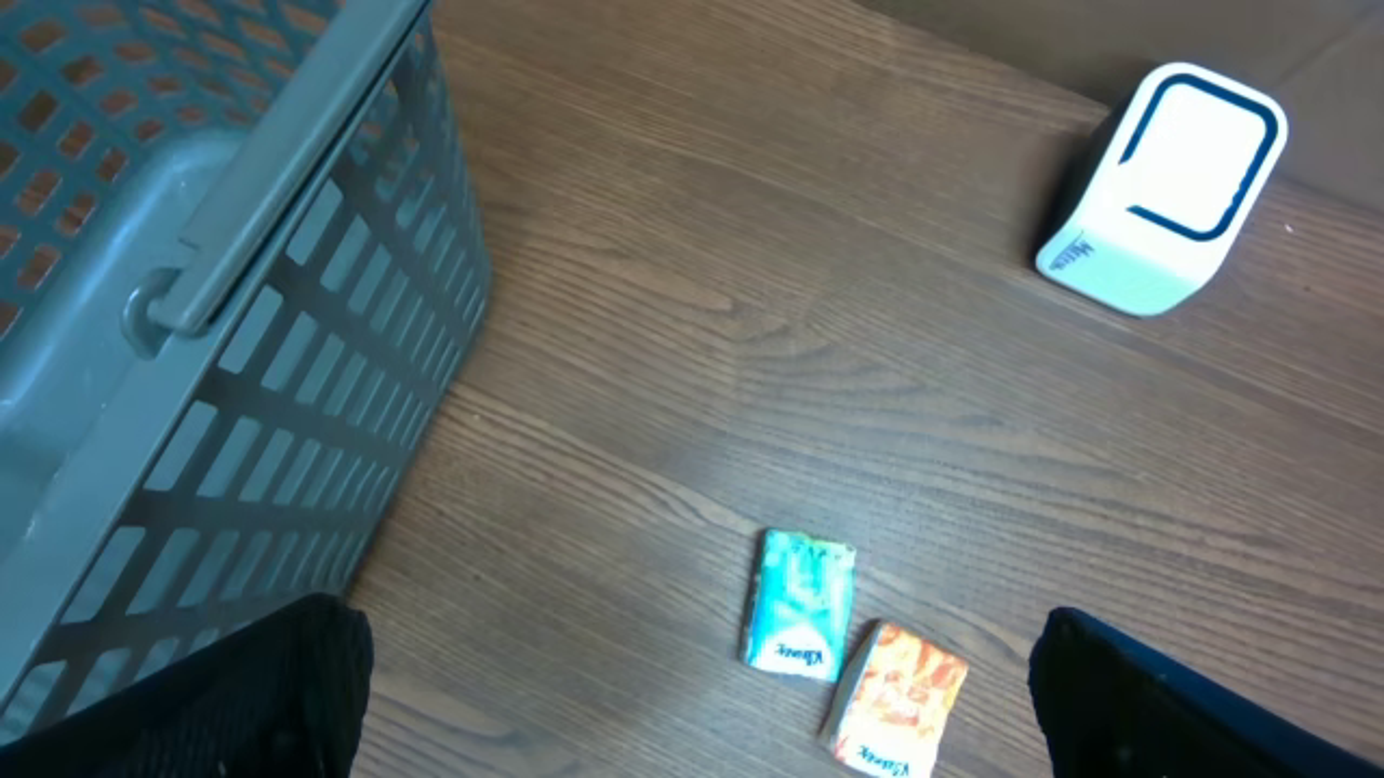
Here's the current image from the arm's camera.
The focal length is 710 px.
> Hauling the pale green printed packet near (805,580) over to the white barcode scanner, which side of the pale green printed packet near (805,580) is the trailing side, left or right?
Left
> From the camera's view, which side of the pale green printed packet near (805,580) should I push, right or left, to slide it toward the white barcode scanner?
Left
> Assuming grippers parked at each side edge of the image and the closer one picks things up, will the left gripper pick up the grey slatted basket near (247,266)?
Yes
